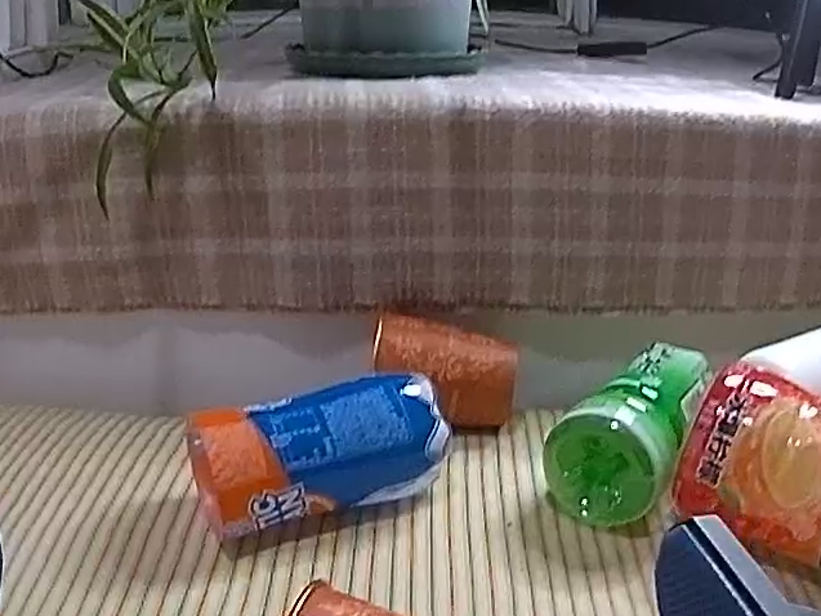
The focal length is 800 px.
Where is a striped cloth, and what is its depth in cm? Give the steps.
Location: (527, 183)
Edges: (453, 79), (454, 307)
Size in pixels = √((454 - 453)² + (307 - 79)²) = 228 px
Actual size ≈ 13.6 cm
Depth = focal length · actual size / size in pixels = 800 · 13.6 / 228 = 47.7 cm
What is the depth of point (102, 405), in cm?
51.8
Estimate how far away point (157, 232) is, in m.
0.469
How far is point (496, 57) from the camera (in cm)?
62.8
